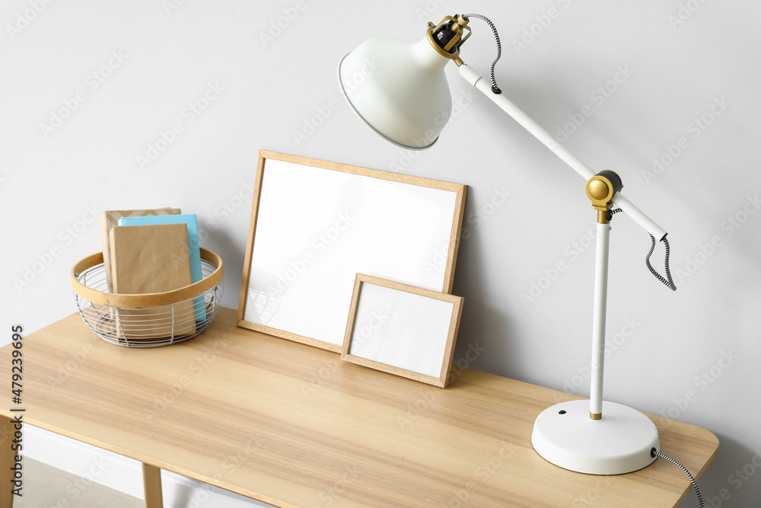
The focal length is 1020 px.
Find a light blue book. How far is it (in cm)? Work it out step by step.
Pixel: (191, 246)
Edge pixels: (160, 215), (205, 319)
Size in the image = sqrt((205 - 160)^2 + (319 - 215)^2) = 113 px
Actual size ≈ 17.9 cm
Distance = focal length * actual size / size in the image = 1020 * 17.9 / 113 = 161.6 cm
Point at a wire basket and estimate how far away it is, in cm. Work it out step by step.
Pixel: (148, 307)
Edge pixels: (78, 305), (218, 305)
Size in the image = 218 - 78 = 140 px
Actual size ≈ 21.4 cm
Distance = focal length * actual size / size in the image = 1020 * 21.4 / 140 = 155.9 cm
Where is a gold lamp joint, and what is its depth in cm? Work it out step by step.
Pixel: (455, 39)
Edge pixels: (447, 57), (454, 14)
Size in the image = sqrt((454 - 447)^2 + (57 - 14)^2) = 44 px
Actual size ≈ 5.1 cm
Distance = focal length * actual size / size in the image = 1020 * 5.1 / 44 = 118.2 cm
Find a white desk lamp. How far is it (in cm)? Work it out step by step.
Pixel: (415, 125)
Edge pixels: (399, 41), (647, 464)
Size in the image = sqrt((647 - 399)^2 + (464 - 41)^2) = 490 px
Actual size ≈ 59.7 cm
Distance = focal length * actual size / size in the image = 1020 * 59.7 / 490 = 124.3 cm
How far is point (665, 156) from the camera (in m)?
1.32
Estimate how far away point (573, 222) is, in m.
1.38
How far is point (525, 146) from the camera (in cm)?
138.9
